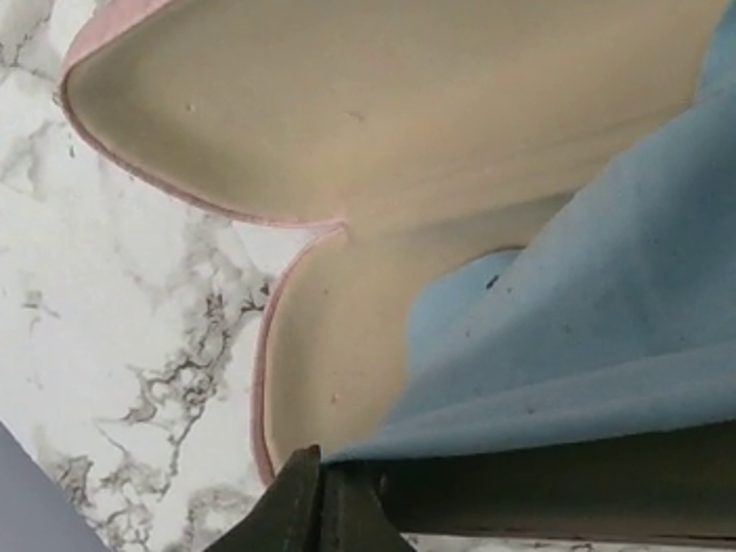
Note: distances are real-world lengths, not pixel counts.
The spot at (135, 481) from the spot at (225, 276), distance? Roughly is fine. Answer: 5 in.
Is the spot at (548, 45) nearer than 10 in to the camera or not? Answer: Yes.
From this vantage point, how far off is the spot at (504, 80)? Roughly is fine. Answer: 5 in.
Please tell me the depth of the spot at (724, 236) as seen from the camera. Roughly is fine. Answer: 4 in.
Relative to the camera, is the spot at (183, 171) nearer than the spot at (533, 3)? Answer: No.
